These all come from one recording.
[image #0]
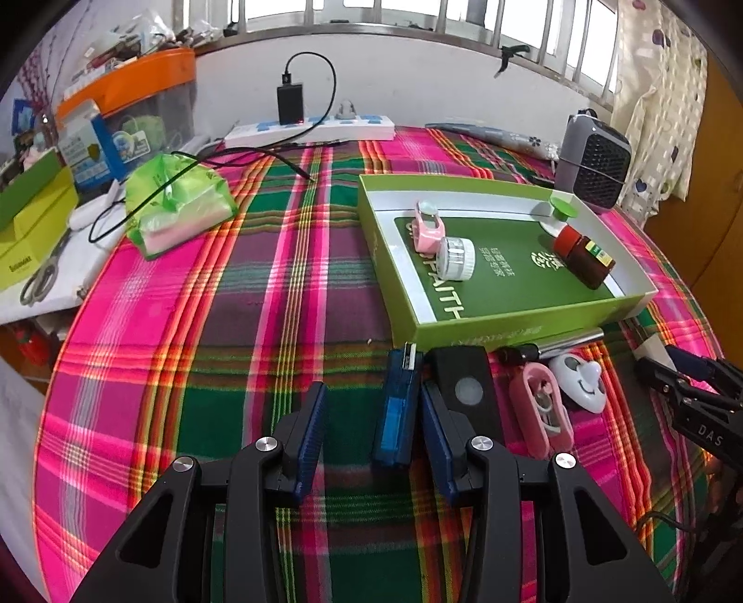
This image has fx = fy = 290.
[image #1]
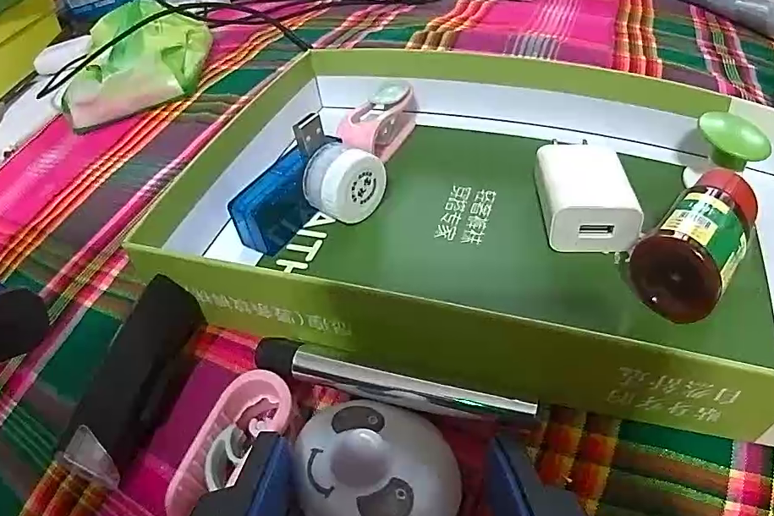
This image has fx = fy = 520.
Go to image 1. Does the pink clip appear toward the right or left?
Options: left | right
left
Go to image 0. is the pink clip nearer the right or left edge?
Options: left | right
right
